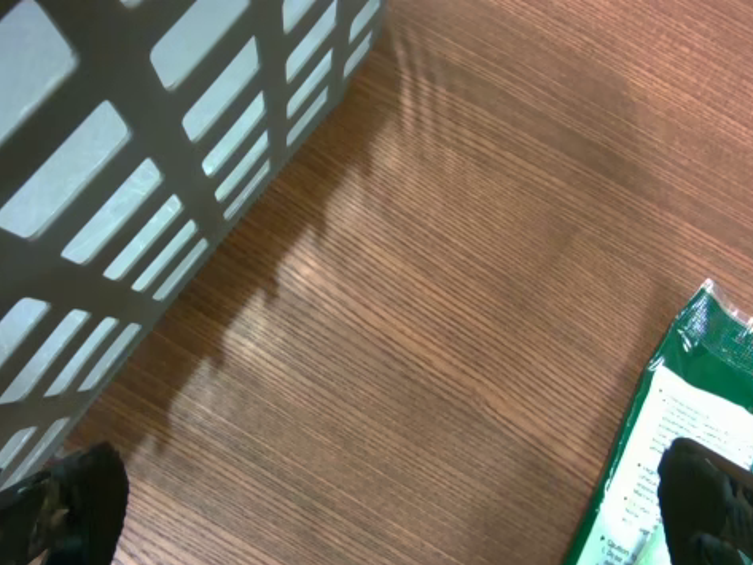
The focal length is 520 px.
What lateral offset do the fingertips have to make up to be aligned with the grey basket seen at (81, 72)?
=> Something like 4.5 cm to the left.
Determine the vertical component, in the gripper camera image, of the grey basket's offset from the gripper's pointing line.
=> You need 6.7 cm up.
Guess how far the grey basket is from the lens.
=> Depth: 7.5 cm.
